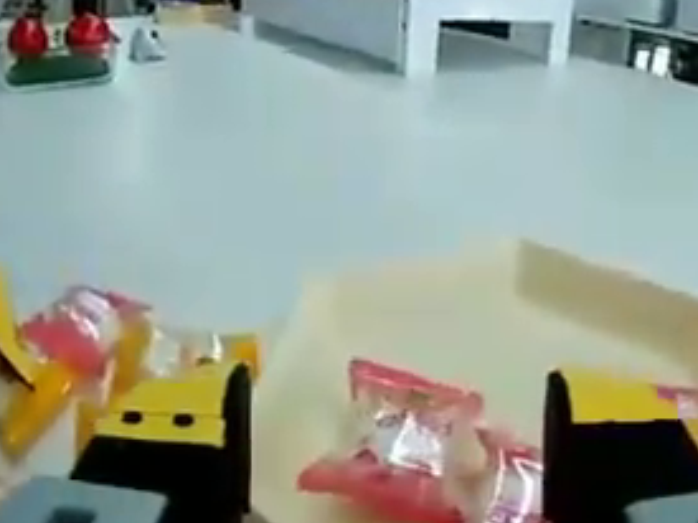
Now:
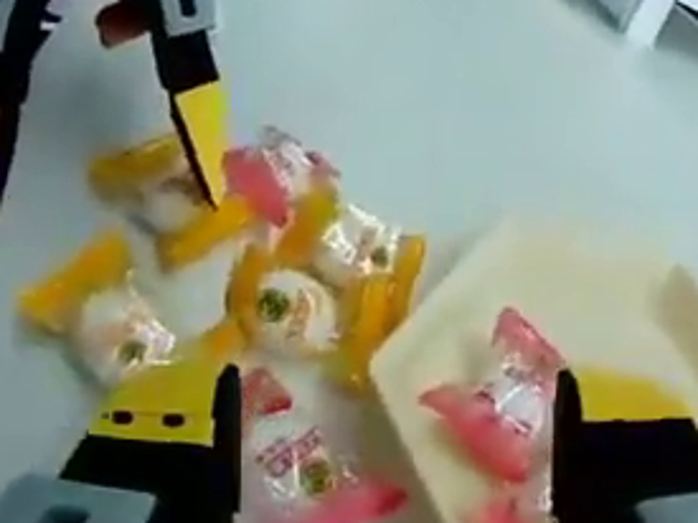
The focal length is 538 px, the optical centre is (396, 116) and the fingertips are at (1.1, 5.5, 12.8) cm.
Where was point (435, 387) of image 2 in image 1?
[308, 467]
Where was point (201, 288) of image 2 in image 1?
[51, 462]
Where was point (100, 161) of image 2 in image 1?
out of view
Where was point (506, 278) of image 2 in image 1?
[334, 331]
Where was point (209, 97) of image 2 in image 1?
out of view
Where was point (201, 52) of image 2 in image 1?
out of view
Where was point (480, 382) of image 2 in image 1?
[355, 442]
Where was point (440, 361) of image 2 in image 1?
[304, 440]
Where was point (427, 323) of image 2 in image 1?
[272, 409]
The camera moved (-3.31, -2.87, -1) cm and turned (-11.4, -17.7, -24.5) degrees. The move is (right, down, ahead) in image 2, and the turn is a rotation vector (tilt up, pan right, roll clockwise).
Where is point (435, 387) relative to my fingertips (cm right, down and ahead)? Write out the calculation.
In image 1: (308, 467)
Lens distortion: too large to triangulate
Estimated depth ~ 18.7 cm
Right of the camera ~ 1.5 cm
Down from the camera ~ 10.4 cm
From the fingertips = (right, down, depth) - fingertips = (1.5, 10.4, 18.7) - (1.1, 5.5, 12.8) = (0.4, 4.9, 5.9) cm
Between the fingers? no
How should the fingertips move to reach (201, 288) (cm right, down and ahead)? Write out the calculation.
In image 1: (51, 462)
Lens distortion: too large to triangulate
Estimated depth ~ 20.2 cm
Right of the camera ~ -8.0 cm
Down from the camera ~ 7.0 cm
From the fingertips = (right, down, depth) - fingertips = (-8.0, 7.0, 20.2) - (1.1, 5.5, 12.8) = (-9.1, 1.5, 7.4) cm
Between the fingers? no
